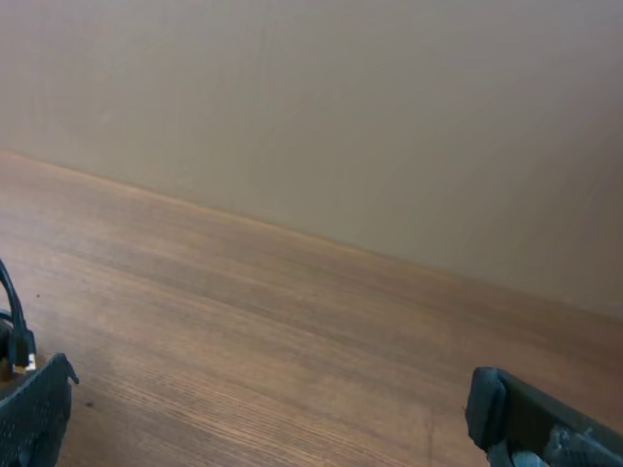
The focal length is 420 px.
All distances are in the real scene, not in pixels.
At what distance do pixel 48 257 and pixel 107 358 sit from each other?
0.18m

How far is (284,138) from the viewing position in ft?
1.97

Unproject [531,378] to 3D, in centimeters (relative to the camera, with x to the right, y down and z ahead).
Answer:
(22.0, 14.6, 44.1)

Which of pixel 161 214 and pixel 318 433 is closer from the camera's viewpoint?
pixel 318 433

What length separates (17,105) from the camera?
65.3 cm

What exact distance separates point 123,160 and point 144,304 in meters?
0.34

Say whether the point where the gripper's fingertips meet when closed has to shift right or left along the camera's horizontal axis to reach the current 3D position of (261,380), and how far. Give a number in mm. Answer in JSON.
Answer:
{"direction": "left", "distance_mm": 34}

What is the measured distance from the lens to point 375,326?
1.512 ft

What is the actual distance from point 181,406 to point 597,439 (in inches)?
11.59

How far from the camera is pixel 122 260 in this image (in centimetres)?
46.5

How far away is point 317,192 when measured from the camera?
0.62 m

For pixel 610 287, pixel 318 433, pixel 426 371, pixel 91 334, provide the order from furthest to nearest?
pixel 610 287 → pixel 426 371 → pixel 91 334 → pixel 318 433

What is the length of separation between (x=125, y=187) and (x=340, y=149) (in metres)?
0.34

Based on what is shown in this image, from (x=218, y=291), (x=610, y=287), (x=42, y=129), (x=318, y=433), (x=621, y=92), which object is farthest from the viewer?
(x=42, y=129)

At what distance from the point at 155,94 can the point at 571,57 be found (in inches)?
21.33

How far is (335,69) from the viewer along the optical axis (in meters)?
0.56

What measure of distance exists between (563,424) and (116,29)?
68.9 cm

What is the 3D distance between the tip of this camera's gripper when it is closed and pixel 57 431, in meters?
0.05

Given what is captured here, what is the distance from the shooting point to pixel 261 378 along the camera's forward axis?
0.35 meters

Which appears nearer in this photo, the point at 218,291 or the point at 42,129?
the point at 218,291

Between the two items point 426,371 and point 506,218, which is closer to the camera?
point 426,371

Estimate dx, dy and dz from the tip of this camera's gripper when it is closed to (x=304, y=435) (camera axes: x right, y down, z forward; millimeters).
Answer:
(3, 115, 216)

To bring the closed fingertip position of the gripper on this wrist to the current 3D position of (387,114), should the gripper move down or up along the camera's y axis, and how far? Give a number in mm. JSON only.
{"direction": "up", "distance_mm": 191}

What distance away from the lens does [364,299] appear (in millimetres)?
506

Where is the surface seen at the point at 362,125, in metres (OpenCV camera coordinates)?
(0.068, -0.146, 0.575)

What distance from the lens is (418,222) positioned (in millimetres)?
610

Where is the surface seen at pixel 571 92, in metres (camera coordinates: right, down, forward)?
(0.307, -0.167, 0.522)
